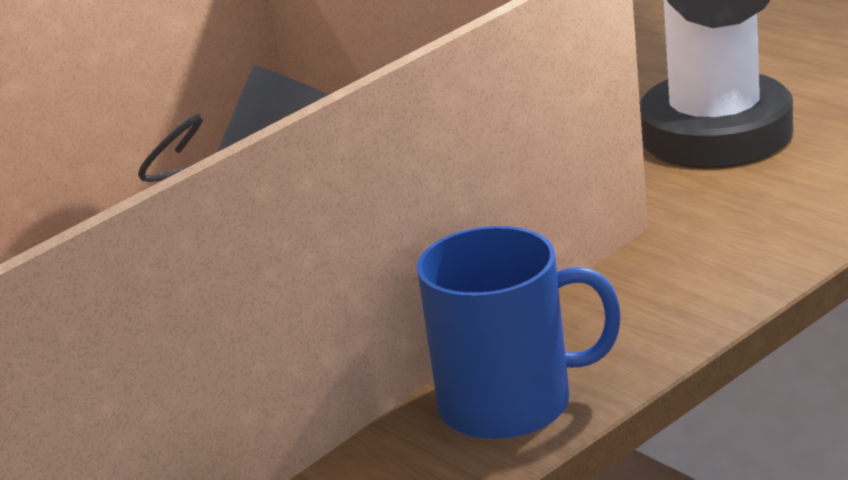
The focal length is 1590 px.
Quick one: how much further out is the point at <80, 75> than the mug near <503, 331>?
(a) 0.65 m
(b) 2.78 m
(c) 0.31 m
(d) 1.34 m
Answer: c
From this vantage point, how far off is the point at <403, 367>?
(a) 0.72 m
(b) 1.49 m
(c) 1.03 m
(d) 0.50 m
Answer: c
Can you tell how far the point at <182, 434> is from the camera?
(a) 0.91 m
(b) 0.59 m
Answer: a
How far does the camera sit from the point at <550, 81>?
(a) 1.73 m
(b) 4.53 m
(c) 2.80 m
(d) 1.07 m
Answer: d
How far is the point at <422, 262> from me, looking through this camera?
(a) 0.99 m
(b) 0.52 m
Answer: a
